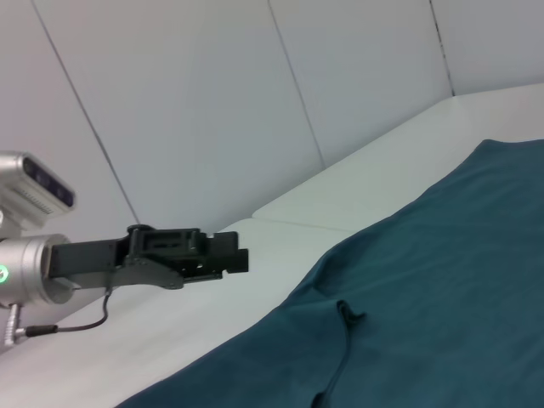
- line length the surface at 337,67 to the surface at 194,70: 311 mm
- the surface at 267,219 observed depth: 869 mm
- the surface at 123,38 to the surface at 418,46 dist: 649 mm
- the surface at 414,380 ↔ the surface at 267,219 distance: 525 mm
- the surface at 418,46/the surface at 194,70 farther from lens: the surface at 418,46
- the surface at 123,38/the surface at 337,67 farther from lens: the surface at 337,67
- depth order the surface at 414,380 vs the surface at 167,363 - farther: the surface at 167,363
